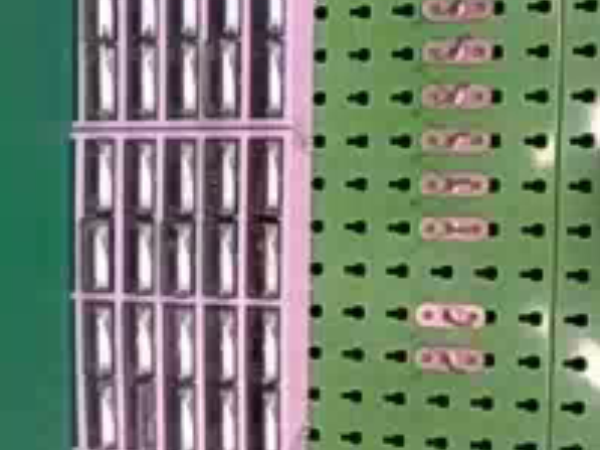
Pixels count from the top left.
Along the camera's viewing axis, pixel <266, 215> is 0.633 m out.
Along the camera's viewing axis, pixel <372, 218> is 0.765 m out.
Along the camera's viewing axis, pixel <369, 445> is 0.767 m out.
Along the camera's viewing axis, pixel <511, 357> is 0.742 m out.
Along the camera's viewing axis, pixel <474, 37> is 0.749 m out.
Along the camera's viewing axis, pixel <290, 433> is 0.657 m out.
